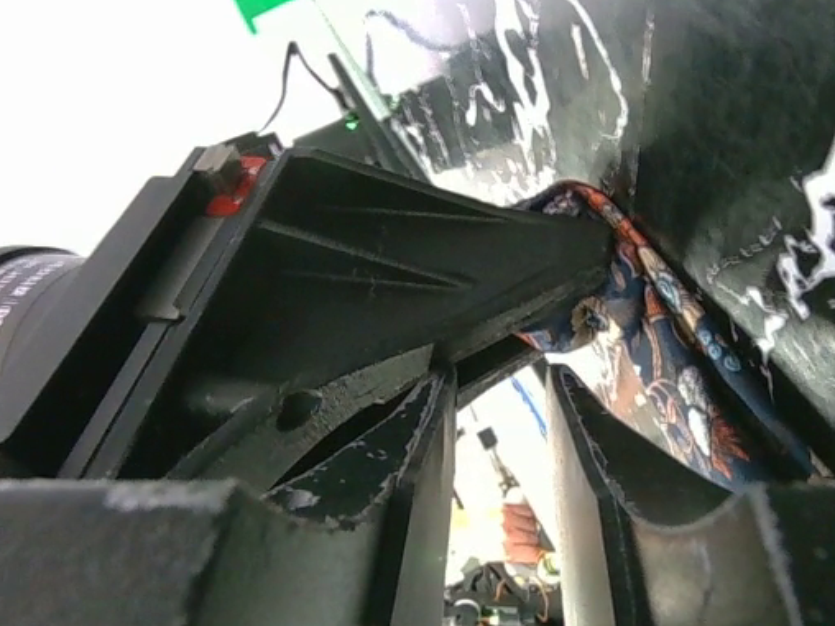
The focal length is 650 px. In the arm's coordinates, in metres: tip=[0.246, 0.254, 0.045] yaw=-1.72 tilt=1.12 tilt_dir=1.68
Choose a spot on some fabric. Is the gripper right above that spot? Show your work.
Fabric: at (727, 436)
Where the gripper would land: (565, 340)
Gap right in the picture: about 0.037 m
Gap up in the picture: about 0.009 m, after correcting for the viewing angle (in raw pixels, the point is below the landing spot)
Picture right, in the arm's axes = (cos(yaw), sin(yaw)) = (cos(-1.72), sin(-1.72)) = (-0.149, -0.989)
Picture up, in the arm's axes = (-sin(yaw), cos(yaw)) = (0.989, -0.149)
Move = gap right * picture right + gap up * picture up = 0.037 * (-0.149, -0.989) + 0.009 * (0.989, -0.149) = (0.003, -0.038) m
Goal = tip + move = (0.246, 0.254) + (0.003, -0.038) = (0.249, 0.216) m
Distance to move = sqrt(0.003^2 + (-0.038)^2) = 0.038 m
Lined up (within 0.02 m)? 0.038 >= 0.02, so no
